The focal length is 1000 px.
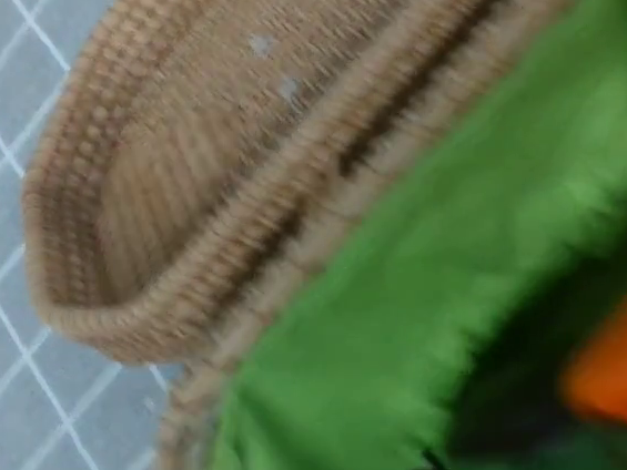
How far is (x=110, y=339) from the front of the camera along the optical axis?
294mm

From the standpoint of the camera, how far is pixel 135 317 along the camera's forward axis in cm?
28.2

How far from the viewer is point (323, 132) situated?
0.255 meters

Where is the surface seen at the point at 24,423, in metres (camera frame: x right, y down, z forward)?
(-0.125, 0.083, 0.441)

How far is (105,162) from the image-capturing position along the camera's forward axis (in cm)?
39.1

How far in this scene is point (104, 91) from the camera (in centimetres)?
38.4

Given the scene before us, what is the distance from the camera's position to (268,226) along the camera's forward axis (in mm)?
266

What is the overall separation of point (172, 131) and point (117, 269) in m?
0.056

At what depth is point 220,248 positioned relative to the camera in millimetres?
272

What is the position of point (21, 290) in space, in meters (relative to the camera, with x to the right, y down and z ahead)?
(-0.130, 0.025, 0.455)

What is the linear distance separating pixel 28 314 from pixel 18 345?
0.015 metres

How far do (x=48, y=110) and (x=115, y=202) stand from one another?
102 millimetres

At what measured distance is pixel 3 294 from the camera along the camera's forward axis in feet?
1.513

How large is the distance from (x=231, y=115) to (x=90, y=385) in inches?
5.37

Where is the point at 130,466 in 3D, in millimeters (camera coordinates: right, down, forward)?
(-74, 93, 404)

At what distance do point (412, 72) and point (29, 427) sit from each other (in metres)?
0.272

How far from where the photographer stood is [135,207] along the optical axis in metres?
0.378
